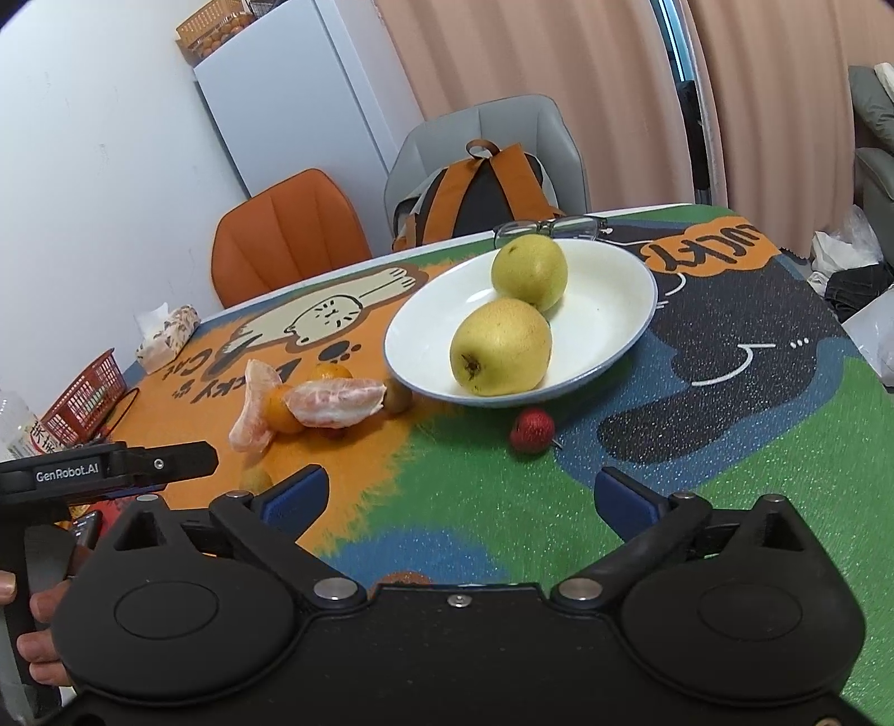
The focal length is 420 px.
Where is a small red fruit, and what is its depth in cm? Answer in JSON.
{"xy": [532, 434], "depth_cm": 22.6}
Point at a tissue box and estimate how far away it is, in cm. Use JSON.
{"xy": [156, 351], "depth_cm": 60.1}
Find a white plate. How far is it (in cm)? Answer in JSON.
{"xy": [603, 311], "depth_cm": 30.8}
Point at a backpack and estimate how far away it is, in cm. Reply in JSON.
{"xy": [473, 195], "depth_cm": 75.8}
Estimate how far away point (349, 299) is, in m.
0.521
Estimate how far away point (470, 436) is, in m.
0.267
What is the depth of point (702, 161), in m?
1.306
